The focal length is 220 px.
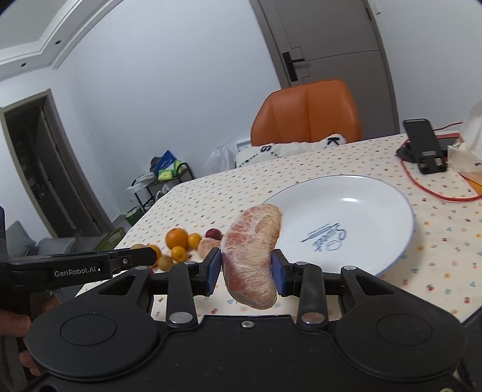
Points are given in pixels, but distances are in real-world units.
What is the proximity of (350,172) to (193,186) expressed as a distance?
418 mm

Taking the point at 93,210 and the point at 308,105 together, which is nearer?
the point at 308,105

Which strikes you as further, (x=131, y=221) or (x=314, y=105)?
(x=131, y=221)

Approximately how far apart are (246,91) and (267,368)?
1.828m

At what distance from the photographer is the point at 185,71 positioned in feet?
5.321

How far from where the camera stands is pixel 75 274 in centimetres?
11.0

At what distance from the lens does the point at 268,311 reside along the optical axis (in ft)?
0.682

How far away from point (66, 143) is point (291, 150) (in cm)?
269.0

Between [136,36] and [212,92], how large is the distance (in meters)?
0.982

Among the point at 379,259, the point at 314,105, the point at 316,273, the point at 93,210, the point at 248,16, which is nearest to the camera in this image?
the point at 316,273

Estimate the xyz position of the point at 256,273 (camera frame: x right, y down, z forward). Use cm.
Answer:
(0.5, 4.1, 11.9)

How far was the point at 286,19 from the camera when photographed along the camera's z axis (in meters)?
1.262

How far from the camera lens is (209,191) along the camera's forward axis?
54.3 cm

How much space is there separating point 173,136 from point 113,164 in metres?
0.935

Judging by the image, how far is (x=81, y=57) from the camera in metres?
1.618

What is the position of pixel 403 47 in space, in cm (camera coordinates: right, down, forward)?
(98.0, -95.2, 91.2)

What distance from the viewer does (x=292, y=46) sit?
1.371m

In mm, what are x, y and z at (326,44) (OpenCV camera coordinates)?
(583, -1142, 1306)

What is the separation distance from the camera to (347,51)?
1291 mm

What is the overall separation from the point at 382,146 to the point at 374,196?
248mm

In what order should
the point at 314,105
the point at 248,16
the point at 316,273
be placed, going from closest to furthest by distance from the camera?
the point at 316,273 < the point at 314,105 < the point at 248,16

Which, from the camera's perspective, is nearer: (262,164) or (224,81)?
(262,164)

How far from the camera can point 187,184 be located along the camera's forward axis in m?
0.646
